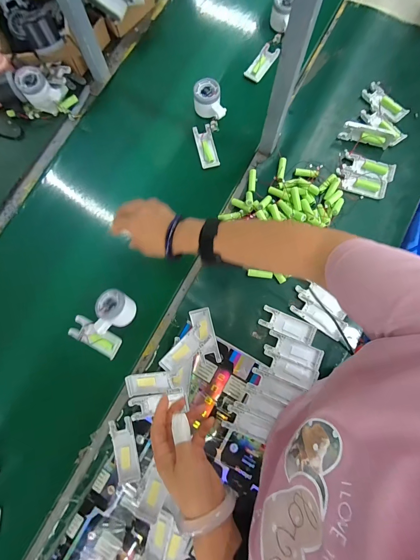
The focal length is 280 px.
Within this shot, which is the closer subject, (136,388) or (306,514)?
(306,514)

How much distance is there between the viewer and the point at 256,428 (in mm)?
507

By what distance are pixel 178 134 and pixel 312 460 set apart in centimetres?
64.7

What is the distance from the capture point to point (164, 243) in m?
0.406

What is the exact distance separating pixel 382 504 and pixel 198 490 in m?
0.207

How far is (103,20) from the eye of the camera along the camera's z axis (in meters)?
0.659

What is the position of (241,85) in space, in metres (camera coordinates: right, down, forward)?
(0.077, -0.481, 0.685)

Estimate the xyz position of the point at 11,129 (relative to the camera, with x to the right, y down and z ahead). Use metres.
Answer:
(-0.469, -0.355, 0.653)

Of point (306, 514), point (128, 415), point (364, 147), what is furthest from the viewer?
point (364, 147)

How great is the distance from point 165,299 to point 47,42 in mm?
566

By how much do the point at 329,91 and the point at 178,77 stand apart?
36.1cm

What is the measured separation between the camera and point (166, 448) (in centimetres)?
35.3

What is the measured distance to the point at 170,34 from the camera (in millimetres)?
717

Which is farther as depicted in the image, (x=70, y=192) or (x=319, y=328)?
(x=70, y=192)

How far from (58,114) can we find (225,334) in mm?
637

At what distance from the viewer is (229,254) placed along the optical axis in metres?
0.376

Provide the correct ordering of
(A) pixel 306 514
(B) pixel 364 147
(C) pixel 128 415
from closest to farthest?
(A) pixel 306 514 → (C) pixel 128 415 → (B) pixel 364 147

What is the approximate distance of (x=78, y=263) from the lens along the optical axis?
0.710 m

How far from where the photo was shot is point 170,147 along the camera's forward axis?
63.5cm

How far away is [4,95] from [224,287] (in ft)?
2.083

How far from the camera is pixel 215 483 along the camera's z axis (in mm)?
332

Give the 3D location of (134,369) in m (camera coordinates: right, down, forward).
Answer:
(-0.148, 0.175, 0.543)

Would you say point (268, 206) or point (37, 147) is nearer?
point (268, 206)
